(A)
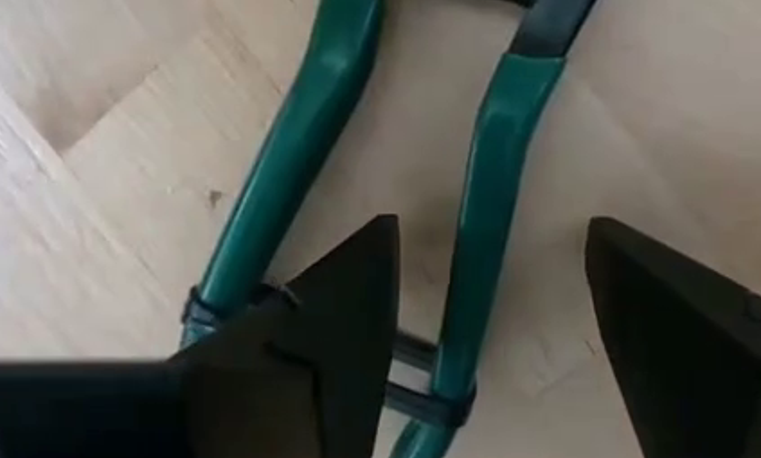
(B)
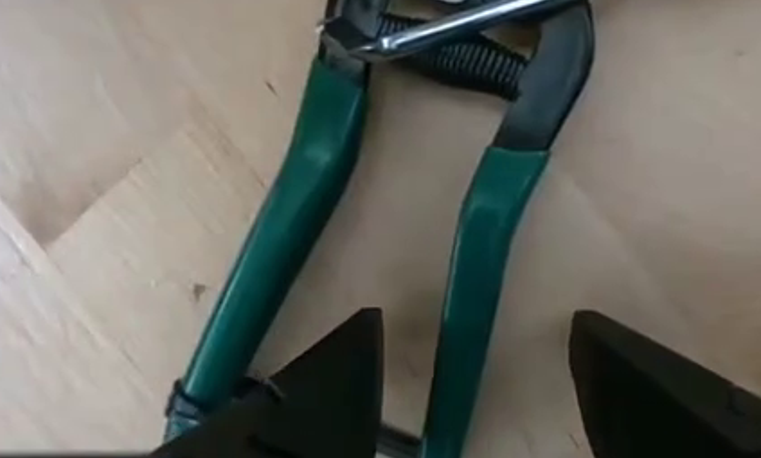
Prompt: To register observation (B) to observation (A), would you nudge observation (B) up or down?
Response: up

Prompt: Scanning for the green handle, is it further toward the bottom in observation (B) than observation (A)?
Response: yes

